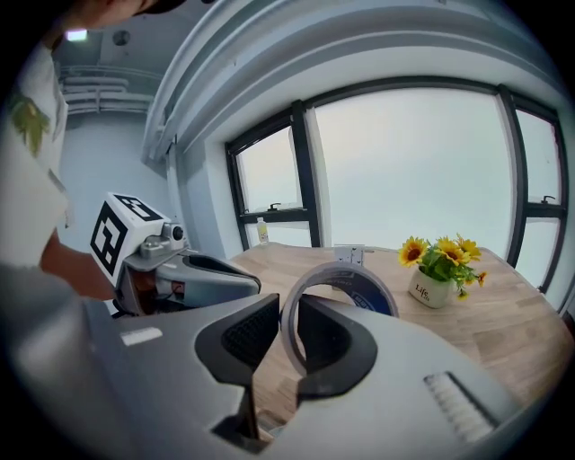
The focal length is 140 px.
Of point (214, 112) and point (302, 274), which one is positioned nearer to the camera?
point (302, 274)

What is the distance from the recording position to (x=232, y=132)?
112.1 centimetres

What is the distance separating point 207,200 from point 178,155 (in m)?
0.91

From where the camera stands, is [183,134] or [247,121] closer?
[247,121]

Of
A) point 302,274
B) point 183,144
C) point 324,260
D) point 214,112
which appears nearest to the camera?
point 302,274

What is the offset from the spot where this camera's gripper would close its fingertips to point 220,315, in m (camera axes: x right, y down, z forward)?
(-0.029, -0.006, -0.047)

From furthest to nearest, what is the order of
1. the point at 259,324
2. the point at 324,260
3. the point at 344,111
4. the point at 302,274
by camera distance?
the point at 344,111
the point at 324,260
the point at 302,274
the point at 259,324

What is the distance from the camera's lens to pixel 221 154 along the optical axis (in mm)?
1294

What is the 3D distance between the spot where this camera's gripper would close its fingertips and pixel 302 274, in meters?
0.43

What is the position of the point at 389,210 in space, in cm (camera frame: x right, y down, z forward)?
(66.8, -11.0, 77.7)

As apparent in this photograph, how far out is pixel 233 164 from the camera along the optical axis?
1.36 m

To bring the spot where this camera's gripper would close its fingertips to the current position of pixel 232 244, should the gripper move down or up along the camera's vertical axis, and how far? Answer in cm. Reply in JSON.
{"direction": "down", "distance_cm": 14.4}

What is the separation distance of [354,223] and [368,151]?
510mm

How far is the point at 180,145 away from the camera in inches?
52.92

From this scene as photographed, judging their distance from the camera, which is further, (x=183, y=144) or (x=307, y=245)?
(x=183, y=144)

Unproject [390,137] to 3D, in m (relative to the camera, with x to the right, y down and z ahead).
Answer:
(0.642, -0.567, 0.644)

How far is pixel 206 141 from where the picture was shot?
1.13 meters

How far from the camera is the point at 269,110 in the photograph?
88.0 cm

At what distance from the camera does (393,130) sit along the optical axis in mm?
616

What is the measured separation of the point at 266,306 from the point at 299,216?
102.3cm

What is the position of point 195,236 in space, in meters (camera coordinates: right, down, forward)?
(-1.320, 0.134, 1.681)

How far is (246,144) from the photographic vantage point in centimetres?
119.5

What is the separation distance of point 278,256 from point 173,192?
1.66 meters

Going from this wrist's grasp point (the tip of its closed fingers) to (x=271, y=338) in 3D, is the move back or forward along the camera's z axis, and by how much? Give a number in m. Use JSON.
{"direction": "back", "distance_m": 0.019}

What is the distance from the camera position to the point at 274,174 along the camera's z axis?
118.6 centimetres

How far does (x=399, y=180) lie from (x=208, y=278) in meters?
1.03

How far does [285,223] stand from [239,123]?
99.9 centimetres
